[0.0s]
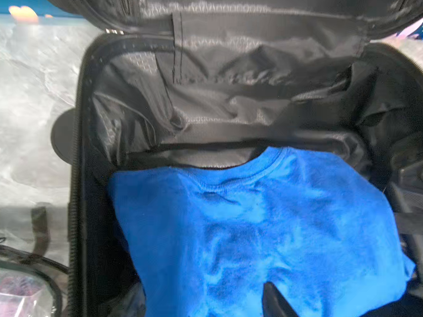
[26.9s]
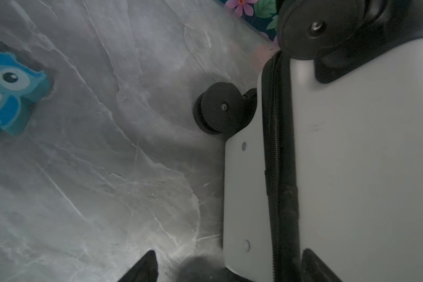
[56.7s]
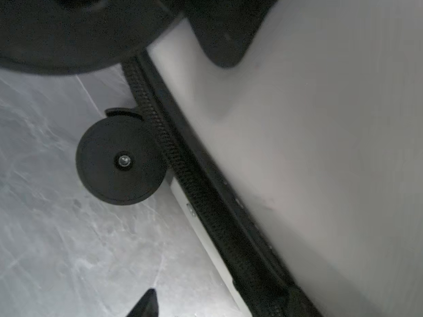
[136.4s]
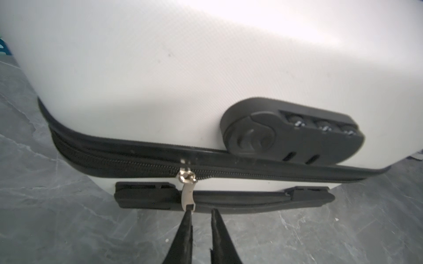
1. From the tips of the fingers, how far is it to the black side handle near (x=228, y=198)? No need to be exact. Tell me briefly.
About 51mm from the black side handle near (x=228, y=198).
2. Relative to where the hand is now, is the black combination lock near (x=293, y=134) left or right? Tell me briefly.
Right, as far as I can tell.
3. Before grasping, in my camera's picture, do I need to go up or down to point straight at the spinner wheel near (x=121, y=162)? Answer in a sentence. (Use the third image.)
Shift up, then it points at the spinner wheel near (x=121, y=162).
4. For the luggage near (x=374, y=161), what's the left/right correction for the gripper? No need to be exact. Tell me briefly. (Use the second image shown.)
Looks like 88mm to the right.
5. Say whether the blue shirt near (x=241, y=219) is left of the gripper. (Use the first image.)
No.
